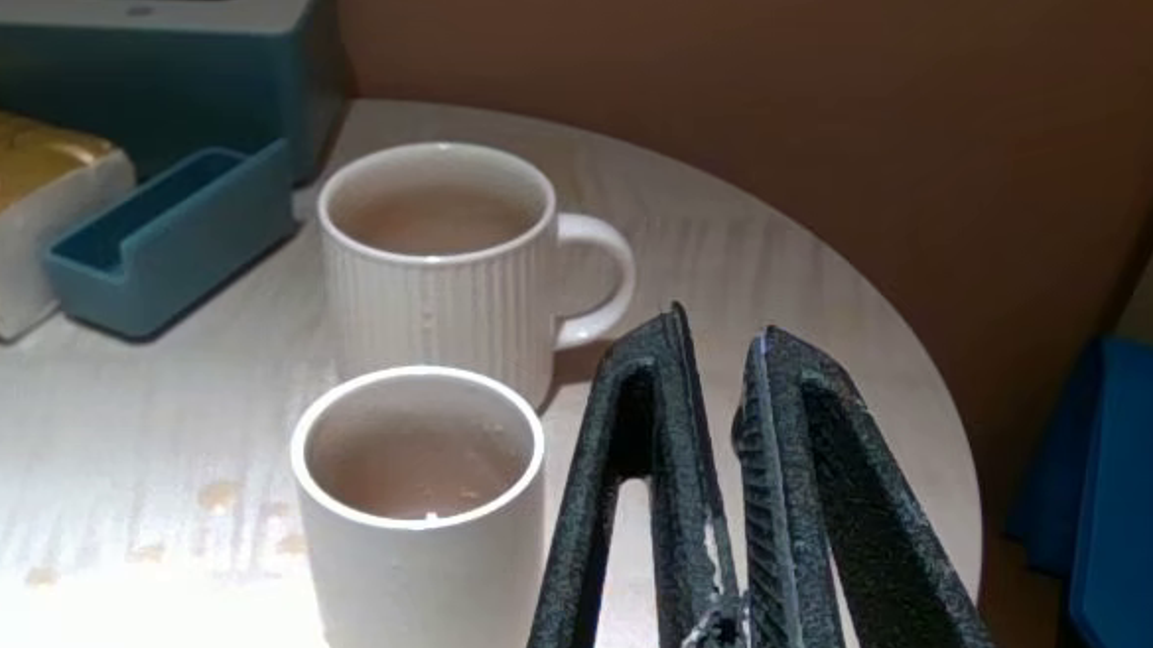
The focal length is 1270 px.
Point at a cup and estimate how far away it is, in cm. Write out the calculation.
Pixel: (458, 201)
Edges: (324, 247), (632, 294)
Apparent size = √((632 − 324)² + (294 − 247)²) = 312 px
Physical size ≈ 13.1 cm
Depth = focal length × physical size ÷ apparent size = 1270 × 13.1 ÷ 312 = 53.3 cm
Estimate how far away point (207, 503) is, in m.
0.501
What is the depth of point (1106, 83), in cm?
79.7
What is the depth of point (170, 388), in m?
0.555
